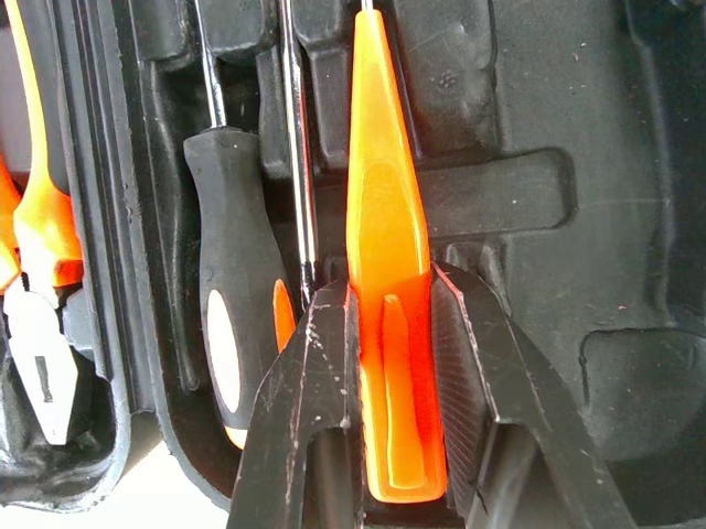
Question: What's the camera depth reading for the black-and-orange screwdriver at (238, 320), in cm? Roughly is fine. Just the number.
Answer: 10

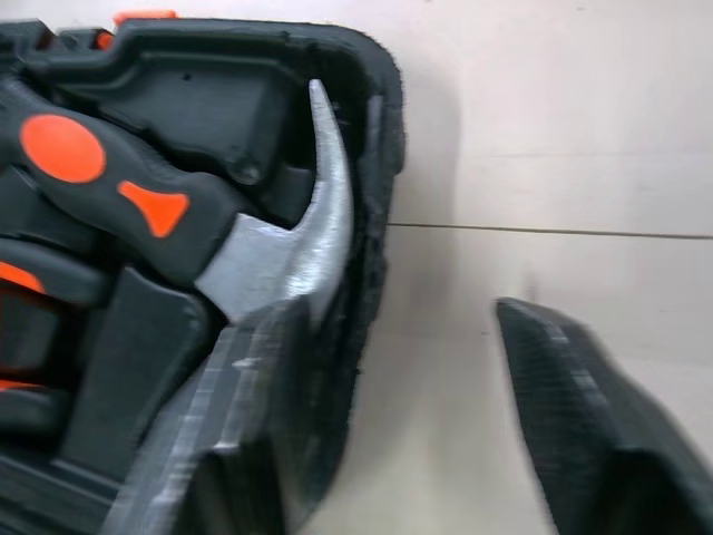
Question: What's the camera depth reading for the hammer at (280, 263), in cm? Roughly is fine. Just the number.
Answer: 10

